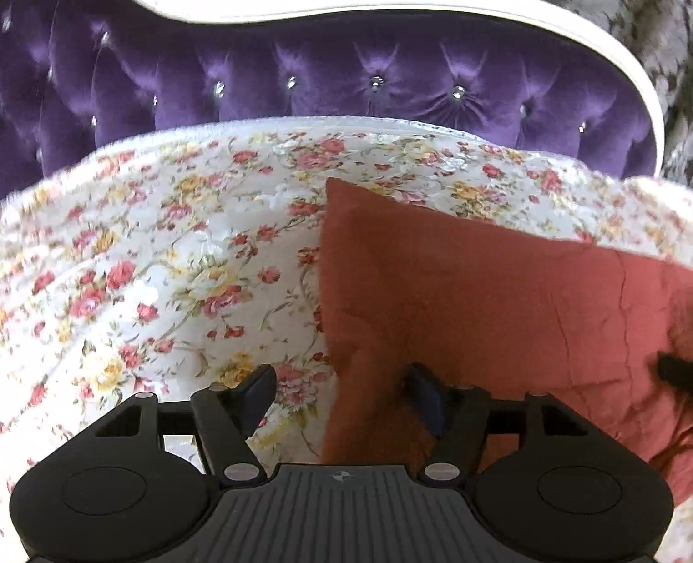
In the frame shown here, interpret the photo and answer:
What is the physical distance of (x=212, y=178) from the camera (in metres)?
0.28

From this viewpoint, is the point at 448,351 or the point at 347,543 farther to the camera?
the point at 448,351

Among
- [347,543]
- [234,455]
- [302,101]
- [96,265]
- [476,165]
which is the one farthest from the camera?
[302,101]

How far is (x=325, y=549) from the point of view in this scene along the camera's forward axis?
0.04m

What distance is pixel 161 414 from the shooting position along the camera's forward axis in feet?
0.27

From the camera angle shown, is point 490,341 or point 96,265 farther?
point 96,265

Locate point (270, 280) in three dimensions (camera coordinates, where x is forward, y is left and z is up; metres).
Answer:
(0.200, 0.045, 0.001)

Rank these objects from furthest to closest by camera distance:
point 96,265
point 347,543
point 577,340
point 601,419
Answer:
point 96,265, point 577,340, point 601,419, point 347,543

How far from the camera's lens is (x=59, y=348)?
154mm

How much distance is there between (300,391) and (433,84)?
35.0 cm

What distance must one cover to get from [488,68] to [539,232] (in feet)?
0.70

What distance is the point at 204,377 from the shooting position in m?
0.15

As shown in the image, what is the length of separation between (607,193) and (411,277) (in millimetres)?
337

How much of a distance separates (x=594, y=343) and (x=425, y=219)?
122 millimetres

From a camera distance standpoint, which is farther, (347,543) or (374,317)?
(374,317)

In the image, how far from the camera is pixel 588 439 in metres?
0.06

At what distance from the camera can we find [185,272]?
0.20 meters

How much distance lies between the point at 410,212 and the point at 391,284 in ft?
0.17

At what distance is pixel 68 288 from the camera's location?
188 mm

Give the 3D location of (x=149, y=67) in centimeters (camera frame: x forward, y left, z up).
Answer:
(31.3, 24.9, 27.7)

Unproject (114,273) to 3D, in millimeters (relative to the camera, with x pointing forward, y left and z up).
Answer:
(199, 165, 8)

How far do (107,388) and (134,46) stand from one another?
417 millimetres

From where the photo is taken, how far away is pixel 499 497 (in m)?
0.05
